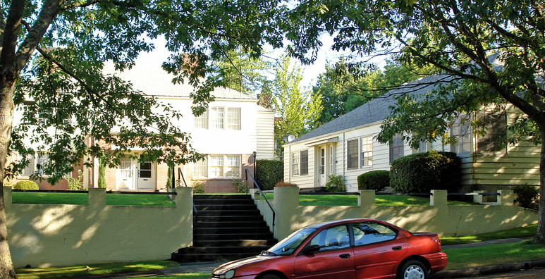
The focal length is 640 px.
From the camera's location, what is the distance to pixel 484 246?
1797cm

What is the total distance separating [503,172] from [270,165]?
1305 centimetres

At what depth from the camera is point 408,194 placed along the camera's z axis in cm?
2392

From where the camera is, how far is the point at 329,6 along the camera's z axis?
1160 cm

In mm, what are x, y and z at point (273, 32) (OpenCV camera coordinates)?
(17, -2258, 13591)

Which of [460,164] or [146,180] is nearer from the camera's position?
[460,164]

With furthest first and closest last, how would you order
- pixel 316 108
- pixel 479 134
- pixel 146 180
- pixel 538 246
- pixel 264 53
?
1. pixel 316 108
2. pixel 146 180
3. pixel 479 134
4. pixel 538 246
5. pixel 264 53

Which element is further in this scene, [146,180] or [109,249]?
[146,180]

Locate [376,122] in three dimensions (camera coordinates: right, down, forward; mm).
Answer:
(4693, -798, 29895)

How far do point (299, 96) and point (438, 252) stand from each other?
38228mm

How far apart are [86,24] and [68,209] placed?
5330 millimetres

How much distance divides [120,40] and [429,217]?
1153 centimetres

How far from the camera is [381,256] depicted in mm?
11660

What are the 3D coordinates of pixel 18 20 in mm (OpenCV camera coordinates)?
(-4766, -2232, 11681)

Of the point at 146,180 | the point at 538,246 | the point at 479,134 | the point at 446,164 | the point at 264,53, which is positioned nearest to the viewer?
the point at 264,53

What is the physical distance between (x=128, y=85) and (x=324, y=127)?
2224cm

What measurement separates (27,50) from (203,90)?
420 centimetres

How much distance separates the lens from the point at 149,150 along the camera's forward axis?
14.6m

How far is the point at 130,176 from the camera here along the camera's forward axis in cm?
3265

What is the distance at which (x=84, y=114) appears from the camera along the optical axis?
15.0 m

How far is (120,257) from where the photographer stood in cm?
1816

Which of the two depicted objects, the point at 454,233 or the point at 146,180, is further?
the point at 146,180

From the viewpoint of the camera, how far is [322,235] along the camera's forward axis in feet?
38.3
